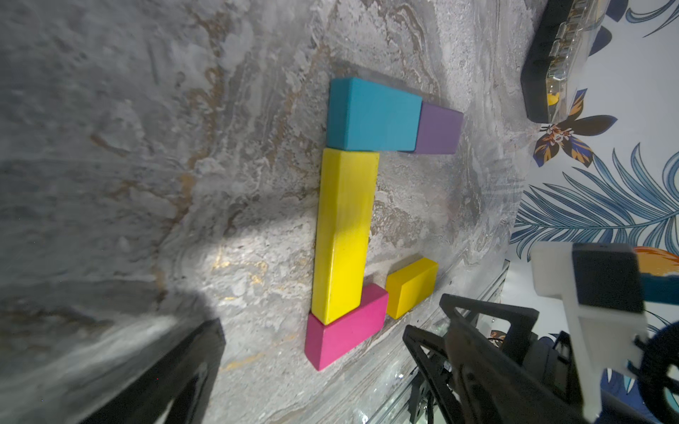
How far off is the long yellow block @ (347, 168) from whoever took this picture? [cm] Its depth is about 11.2 centimetres.
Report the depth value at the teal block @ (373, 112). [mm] Approximately 114 millimetres.
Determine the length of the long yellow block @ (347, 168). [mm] Looks like 88 millimetres.
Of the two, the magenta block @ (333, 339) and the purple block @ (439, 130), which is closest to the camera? The magenta block, by the look of it.
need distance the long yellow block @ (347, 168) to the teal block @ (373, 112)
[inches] It comes to 1.1 inches.
